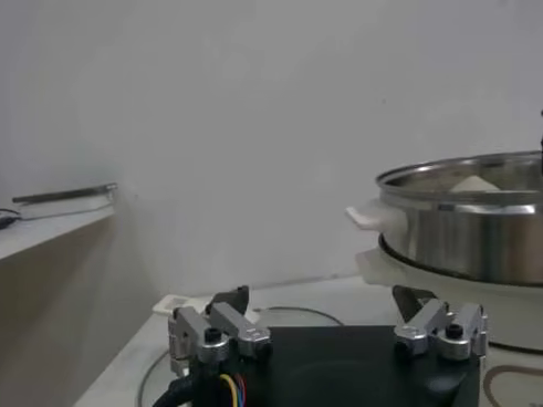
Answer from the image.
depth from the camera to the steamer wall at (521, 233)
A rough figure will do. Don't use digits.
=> Two hundred forty-five millimetres.
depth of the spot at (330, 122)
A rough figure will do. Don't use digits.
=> Six hundred sixty-one millimetres.
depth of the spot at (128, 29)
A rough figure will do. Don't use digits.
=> Six hundred sixty-four millimetres.
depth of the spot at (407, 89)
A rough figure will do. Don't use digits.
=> Six hundred thirty-seven millimetres.
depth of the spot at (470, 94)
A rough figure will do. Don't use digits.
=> Six hundred twenty-eight millimetres.
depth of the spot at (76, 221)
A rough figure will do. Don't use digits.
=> Six hundred seven millimetres.
